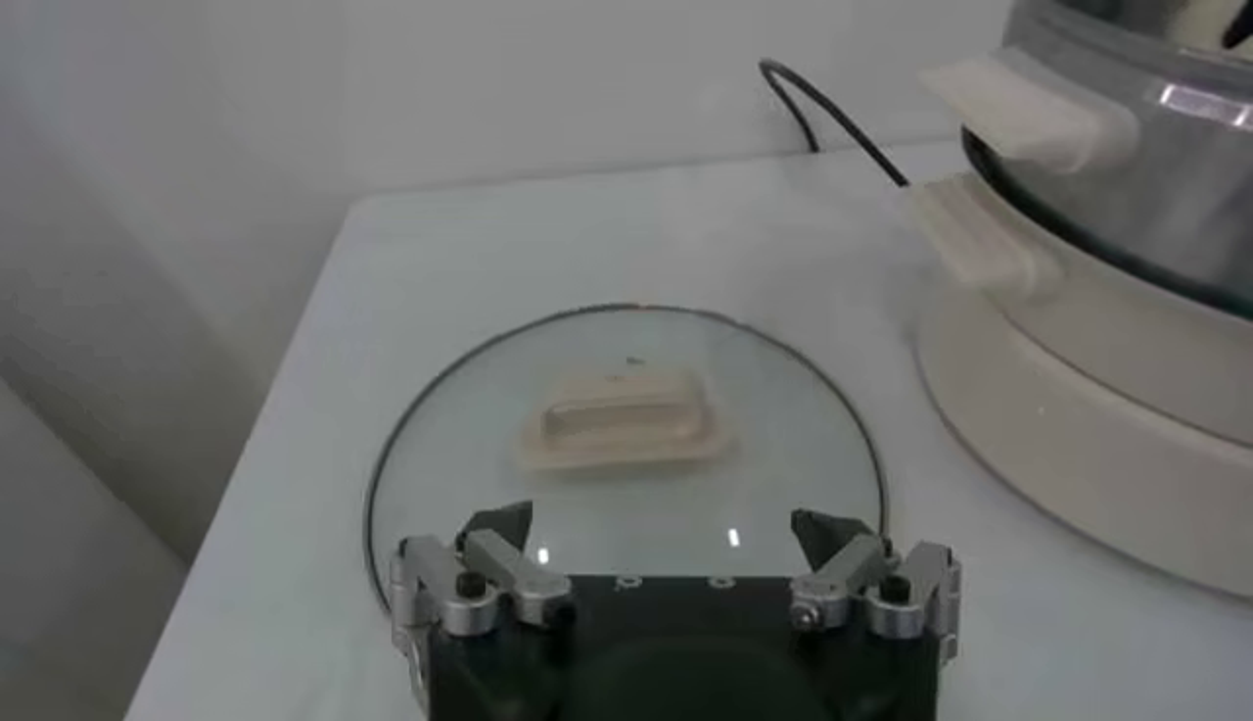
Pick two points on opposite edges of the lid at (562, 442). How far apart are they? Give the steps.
True span ≈ 27.9 cm
Edge pixels: (388, 446), (866, 437)
Span in pixels = √((866 - 388)² + (446 - 437)²) = 478 px
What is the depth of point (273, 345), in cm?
68.4
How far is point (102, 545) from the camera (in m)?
0.61
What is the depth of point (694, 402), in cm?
33.1
